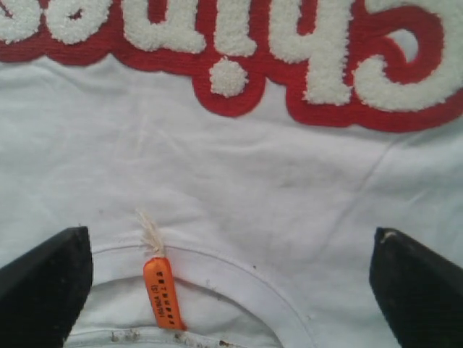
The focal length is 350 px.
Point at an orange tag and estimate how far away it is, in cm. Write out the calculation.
Pixel: (163, 293)
Edge pixels: (150, 299), (175, 292)
Size in pixels = sqrt((175 - 150)^2 + (299 - 292)^2) = 26 px
Physical size ≈ 1.4 cm
Distance from the camera = focal length * physical size / size in pixels = 350 * 1.4 / 26 = 18.8 cm
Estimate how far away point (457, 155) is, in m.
0.184
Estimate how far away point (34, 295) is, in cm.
8.8
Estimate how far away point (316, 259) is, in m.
0.198
